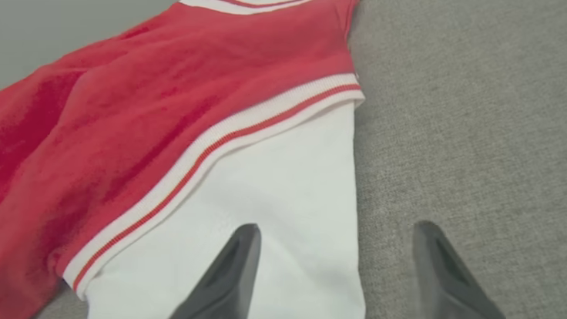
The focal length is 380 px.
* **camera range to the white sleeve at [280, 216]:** 141 mm
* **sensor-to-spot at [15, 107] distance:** 239 mm
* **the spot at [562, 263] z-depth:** 103 mm
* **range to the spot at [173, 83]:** 186 mm
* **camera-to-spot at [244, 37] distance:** 184 mm
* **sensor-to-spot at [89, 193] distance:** 179 mm
